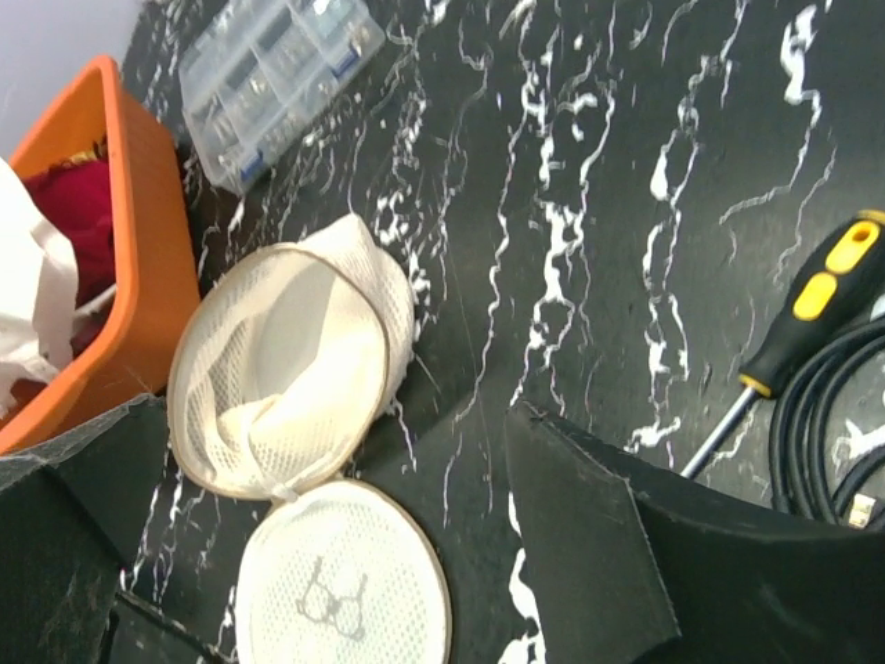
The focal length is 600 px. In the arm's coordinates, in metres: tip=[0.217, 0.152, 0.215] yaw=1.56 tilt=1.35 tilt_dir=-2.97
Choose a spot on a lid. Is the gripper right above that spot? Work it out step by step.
Lid: at (339, 587)
Spot straight below the gripper: (602, 501)
Error right in the picture ≈ -0.168 m
Error up in the picture ≈ -0.036 m
Picture right, in the arm's axes = (cos(yaw), sin(yaw)) = (cos(1.56), sin(1.56)) = (0.011, 1.000)
Picture up, in the arm's axes = (-sin(yaw), cos(yaw)) = (-1.000, 0.011)
Move = error right · picture right + error up · picture up = -0.168 · (0.011, 1.000) + (-0.036) · (-1.000, 0.011) = (0.034, -0.168) m
Goal = tip + move = (0.217, 0.152) + (0.034, -0.168) = (0.251, -0.016) m
Distance to move = √(0.034² + (-0.168)²) = 0.171 m
Lined up (within 0.02 m)? 0.171 ≥ 0.02, so no
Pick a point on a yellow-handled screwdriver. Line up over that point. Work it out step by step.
Yellow-handled screwdriver: at (844, 270)
Spot straight below the gripper: (602, 501)
Error right in the picture ≈ 0.119 m
Error up in the picture ≈ 0.076 m
Picture right, in the arm's axes = (cos(yaw), sin(yaw)) = (cos(1.56), sin(1.56)) = (0.011, 1.000)
Picture up, in the arm's axes = (-sin(yaw), cos(yaw)) = (-1.000, 0.011)
Move = error right · picture right + error up · picture up = 0.119 · (0.011, 1.000) + 0.076 · (-1.000, 0.011) = (-0.075, 0.120) m
Goal = tip + move = (0.217, 0.152) + (-0.075, 0.120) = (0.142, 0.272) m
Distance to move = √((-0.075)² + 0.120²) = 0.142 m
Lined up to begin with (within 0.02 m)? 0.142 ≥ 0.02, so no
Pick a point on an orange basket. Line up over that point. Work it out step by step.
Orange basket: at (119, 370)
Spot straight below the gripper: (602, 501)
Error right in the picture ≈ -0.324 m
Error up in the picture ≈ 0.124 m
Picture right, in the arm's axes = (cos(yaw), sin(yaw)) = (cos(1.56), sin(1.56)) = (0.011, 1.000)
Picture up, in the arm's axes = (-sin(yaw), cos(yaw)) = (-1.000, 0.011)
Move = error right · picture right + error up · picture up = -0.324 · (0.011, 1.000) + 0.124 · (-1.000, 0.011) = (-0.128, -0.323) m
Goal = tip + move = (0.217, 0.152) + (-0.128, -0.323) = (0.089, -0.171) m
Distance to move = √((-0.128)² + (-0.323)²) = 0.347 m
Lined up to begin with (within 0.02 m)? 0.347 ≥ 0.02, so no
